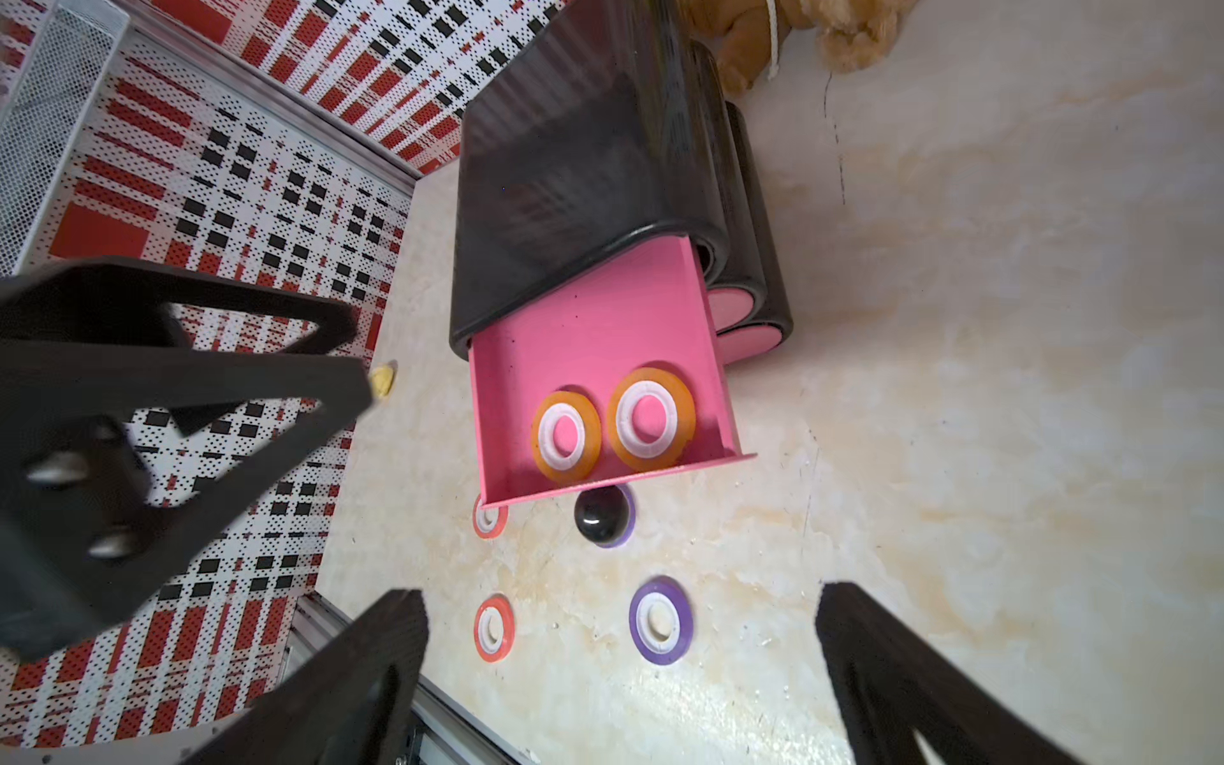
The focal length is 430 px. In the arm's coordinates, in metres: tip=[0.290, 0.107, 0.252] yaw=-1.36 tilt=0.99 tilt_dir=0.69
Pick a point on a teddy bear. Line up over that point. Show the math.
Teddy bear: pixel (860, 33)
Spot straight below the gripper: (834, 581)
Offset right in the image ~ 0.088 m
Offset up in the image ~ 0.375 m
Image right, in the arm's axes = (cos(yaw), sin(yaw)) = (cos(-1.36), sin(-1.36)) = (0.209, -0.978)
Image up, in the arm's axes = (-sin(yaw), cos(yaw)) = (0.978, 0.209)
Move = offset right * image right + offset up * image up = 0.088 * (0.209, -0.978) + 0.375 * (0.978, 0.209) = (0.385, -0.008) m
New position = tip + move = (0.290, 0.107) + (0.385, -0.008) = (0.675, 0.099) m
Distance to move = sqrt(0.385**2 + (-0.008)**2) = 0.385 m
Lined up before moving (within 0.02 m)? 0.385 >= 0.02, so no
